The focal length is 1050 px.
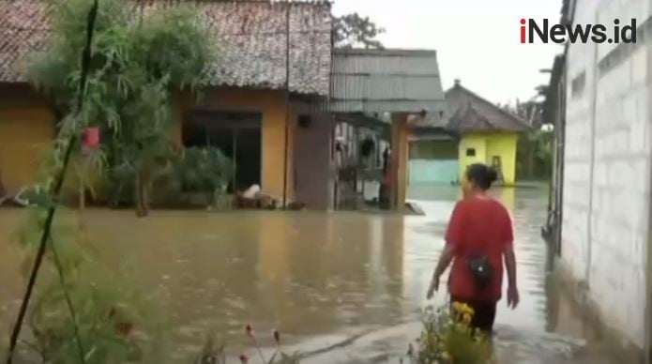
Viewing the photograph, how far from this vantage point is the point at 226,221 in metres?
19.7

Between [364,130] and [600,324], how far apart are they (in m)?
23.4

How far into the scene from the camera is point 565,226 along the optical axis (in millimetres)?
12070

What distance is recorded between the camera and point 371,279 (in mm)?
11820

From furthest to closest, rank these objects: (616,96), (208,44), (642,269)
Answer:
(208,44)
(616,96)
(642,269)

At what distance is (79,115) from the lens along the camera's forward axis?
3781mm

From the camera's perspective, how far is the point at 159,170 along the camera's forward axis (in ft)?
77.1

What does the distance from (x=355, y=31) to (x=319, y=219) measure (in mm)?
32172

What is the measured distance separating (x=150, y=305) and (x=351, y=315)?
473 cm

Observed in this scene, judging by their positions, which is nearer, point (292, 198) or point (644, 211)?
point (644, 211)

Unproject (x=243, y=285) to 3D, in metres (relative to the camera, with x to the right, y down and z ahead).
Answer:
(-0.87, 1.09, 10.97)

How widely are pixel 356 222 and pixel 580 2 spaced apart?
9.73 meters

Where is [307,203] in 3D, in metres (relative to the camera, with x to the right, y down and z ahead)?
(-0.46, 0.52, 25.91)

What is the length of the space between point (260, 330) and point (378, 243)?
7914 mm

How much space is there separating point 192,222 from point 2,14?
9392 mm

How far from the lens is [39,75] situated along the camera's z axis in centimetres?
2233

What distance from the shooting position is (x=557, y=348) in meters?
7.44

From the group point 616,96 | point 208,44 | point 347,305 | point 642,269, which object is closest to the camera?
point 642,269

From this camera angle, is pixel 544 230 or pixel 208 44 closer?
pixel 544 230

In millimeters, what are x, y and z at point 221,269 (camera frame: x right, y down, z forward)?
(-1222, 1030, 12273)

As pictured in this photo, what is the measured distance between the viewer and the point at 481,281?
6.53m

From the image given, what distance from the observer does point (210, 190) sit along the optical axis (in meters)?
23.8
